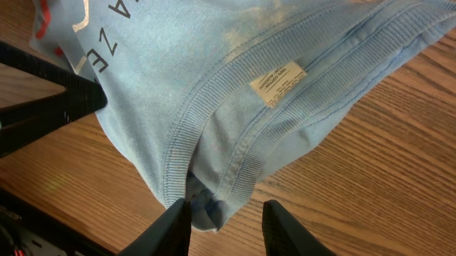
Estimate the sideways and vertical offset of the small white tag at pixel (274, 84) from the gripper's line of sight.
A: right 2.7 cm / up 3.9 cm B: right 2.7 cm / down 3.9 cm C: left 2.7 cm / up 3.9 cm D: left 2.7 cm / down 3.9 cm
A: right 2.7 cm / up 3.9 cm
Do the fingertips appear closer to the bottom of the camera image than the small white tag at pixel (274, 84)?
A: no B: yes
B: yes
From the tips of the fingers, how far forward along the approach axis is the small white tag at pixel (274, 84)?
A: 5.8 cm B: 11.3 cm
A: 5.8 cm
